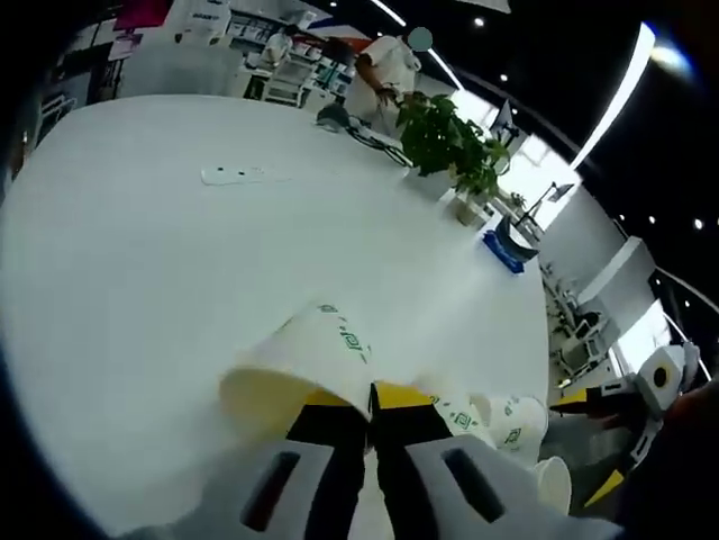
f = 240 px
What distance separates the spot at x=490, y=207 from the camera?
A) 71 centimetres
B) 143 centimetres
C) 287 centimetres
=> A
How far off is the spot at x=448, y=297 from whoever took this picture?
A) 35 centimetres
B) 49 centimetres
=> A
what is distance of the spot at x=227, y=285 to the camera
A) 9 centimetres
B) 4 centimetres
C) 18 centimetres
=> C
